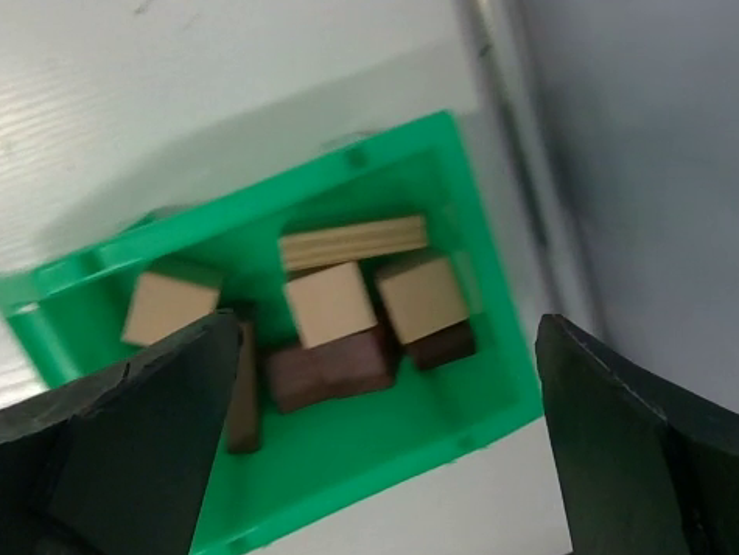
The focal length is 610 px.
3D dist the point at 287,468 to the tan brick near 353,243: 9.1cm.
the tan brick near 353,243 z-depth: 24.8cm.
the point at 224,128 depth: 25.7cm.
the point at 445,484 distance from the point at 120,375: 24.5cm.
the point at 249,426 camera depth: 25.7cm.
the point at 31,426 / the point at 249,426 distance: 18.0cm.
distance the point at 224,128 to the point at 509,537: 25.6cm.
